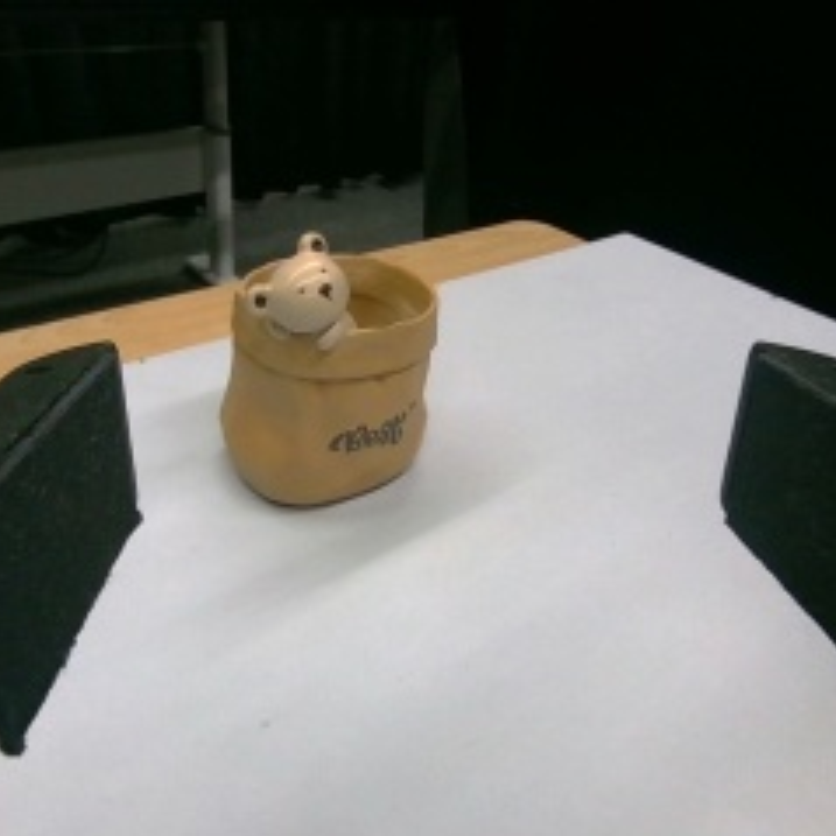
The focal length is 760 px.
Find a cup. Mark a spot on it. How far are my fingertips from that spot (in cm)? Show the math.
Where the fingertips would meet: at (410, 388), depth ~ 10.8 cm
Cup: at (330, 383), depth ~ 27.2 cm
Ahead = object depth - fingertip depth = 27.2 - 10.8 = 16.4 cm
Right of the fingertips ~ -2.1 cm
Down from the fingertips ~ -0.9 cm
Distance = sqrt(ahead**2 + right**2 + down**2) = sqrt(16.4**2 + (-2.1)**2 + (-0.9)**2) = 16.6 cm
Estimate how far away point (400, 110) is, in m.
2.513
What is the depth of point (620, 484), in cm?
33.4
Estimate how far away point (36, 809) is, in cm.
20.0
